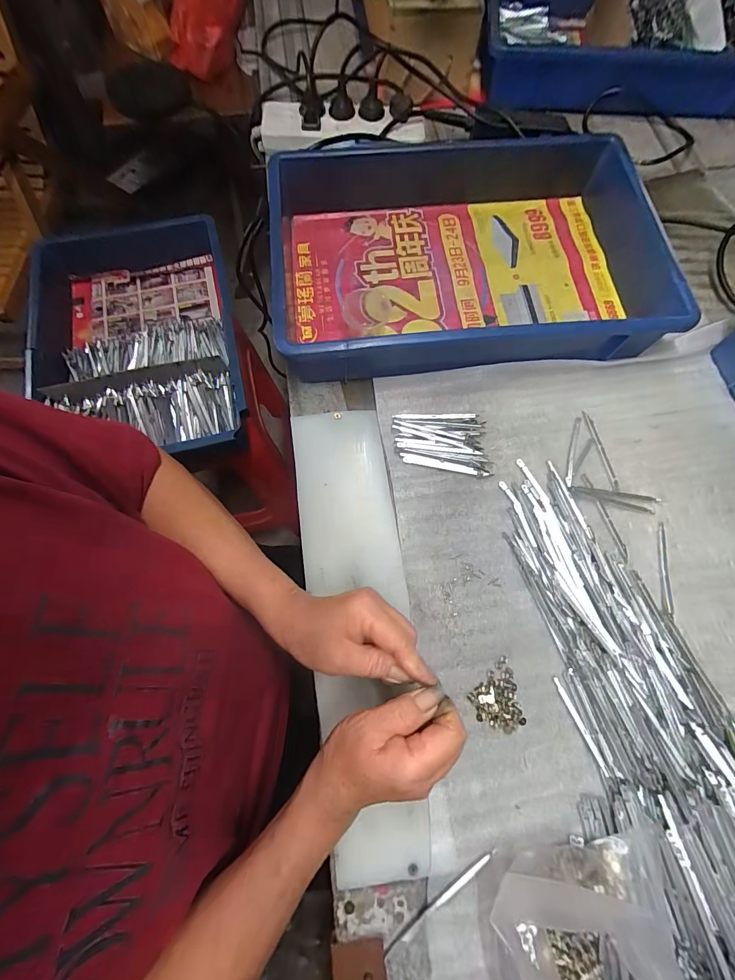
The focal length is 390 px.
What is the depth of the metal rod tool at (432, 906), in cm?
30.0
